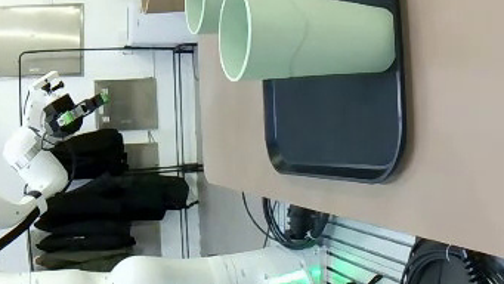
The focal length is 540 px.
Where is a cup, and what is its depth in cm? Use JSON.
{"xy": [277, 34], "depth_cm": 44.0}
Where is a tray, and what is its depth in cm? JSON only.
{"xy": [333, 124], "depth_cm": 63.4}
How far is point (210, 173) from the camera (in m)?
1.142
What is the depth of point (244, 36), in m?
0.501
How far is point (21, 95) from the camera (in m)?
3.792
